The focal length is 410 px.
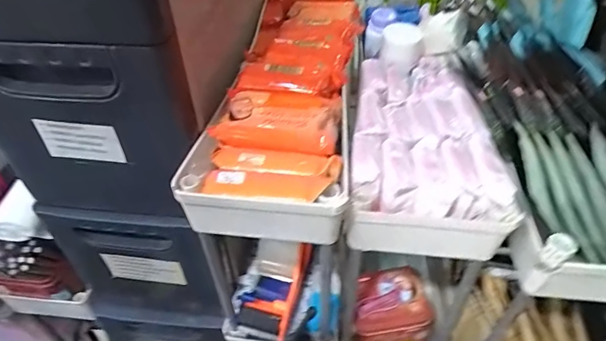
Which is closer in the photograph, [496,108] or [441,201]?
[441,201]

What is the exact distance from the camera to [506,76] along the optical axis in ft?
1.391

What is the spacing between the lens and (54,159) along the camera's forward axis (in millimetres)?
382

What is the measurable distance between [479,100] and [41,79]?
391mm

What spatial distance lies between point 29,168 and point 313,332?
13.88 inches

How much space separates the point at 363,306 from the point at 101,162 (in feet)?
1.076

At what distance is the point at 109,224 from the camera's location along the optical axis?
42.3 cm

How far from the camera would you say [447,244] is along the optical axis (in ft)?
1.128

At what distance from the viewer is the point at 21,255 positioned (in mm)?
494

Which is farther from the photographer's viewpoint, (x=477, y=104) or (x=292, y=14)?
(x=292, y=14)

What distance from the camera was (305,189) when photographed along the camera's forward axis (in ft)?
1.020

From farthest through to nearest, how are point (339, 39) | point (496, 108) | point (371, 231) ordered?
point (339, 39)
point (496, 108)
point (371, 231)

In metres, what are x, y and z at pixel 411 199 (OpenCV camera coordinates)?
(0.089, 0.024, 0.336)

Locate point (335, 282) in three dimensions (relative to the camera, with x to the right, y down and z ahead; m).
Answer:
(0.040, 0.136, 0.497)

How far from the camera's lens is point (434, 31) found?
0.495 meters

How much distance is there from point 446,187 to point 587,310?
0.853 ft

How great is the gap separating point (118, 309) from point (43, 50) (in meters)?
0.376

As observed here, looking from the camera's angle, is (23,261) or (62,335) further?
(62,335)

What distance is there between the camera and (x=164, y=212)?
41.7cm

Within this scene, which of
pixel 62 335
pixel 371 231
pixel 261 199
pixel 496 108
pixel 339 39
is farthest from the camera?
pixel 62 335

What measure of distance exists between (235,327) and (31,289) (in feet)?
0.933

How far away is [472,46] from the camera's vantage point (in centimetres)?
46.0

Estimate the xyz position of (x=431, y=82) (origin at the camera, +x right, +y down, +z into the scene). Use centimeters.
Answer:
(14.6, -10.0, 46.3)
